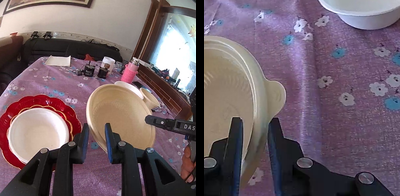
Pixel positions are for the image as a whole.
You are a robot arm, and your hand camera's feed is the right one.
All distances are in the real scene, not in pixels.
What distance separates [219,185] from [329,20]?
296 mm

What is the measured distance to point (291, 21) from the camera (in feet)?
1.064

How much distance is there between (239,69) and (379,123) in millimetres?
153

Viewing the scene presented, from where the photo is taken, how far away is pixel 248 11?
41.2cm

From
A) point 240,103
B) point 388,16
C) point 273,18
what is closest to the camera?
point 240,103

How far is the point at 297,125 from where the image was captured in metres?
0.241

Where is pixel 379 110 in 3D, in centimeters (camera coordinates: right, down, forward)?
(8.8, 1.5, 21.4)

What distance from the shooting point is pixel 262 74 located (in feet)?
0.421

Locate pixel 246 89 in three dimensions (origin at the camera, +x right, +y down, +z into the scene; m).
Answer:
(-0.048, -0.007, 0.169)

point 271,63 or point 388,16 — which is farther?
point 271,63

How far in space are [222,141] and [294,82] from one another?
0.610ft

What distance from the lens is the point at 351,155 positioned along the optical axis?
7.93 inches

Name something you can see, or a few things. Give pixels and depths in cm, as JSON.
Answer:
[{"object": "round bench", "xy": [370, 107], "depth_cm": 22.0}]

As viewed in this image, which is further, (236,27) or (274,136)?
(236,27)

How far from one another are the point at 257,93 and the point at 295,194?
2.73 inches

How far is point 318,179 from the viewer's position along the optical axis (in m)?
0.073

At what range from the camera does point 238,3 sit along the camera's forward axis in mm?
458

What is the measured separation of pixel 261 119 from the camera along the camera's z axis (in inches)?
4.55
